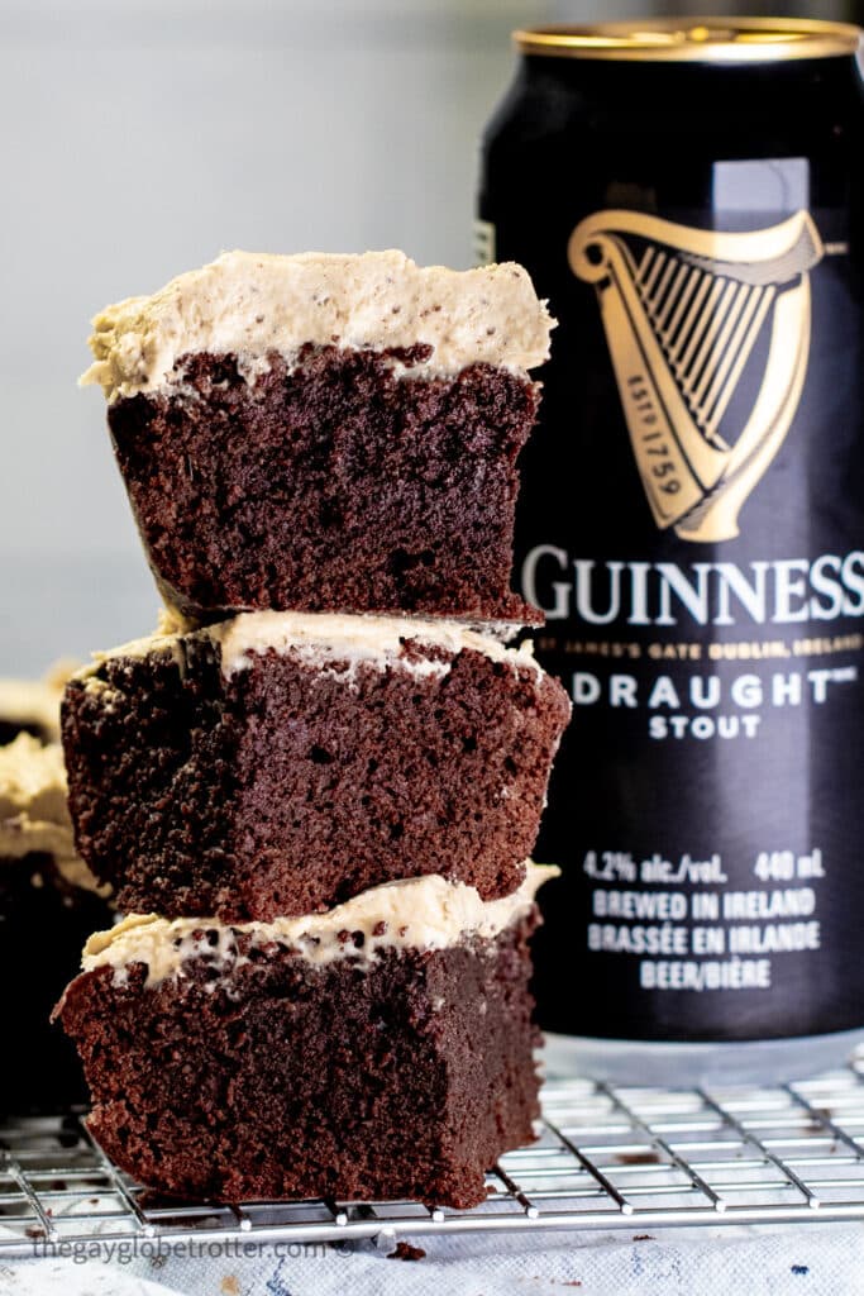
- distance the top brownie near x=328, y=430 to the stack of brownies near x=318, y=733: 43 mm.
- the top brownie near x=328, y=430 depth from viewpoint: 429 mm.
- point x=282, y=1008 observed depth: 442 mm.
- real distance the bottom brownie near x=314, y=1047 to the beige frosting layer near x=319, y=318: 105 mm.
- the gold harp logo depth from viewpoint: 482 mm.
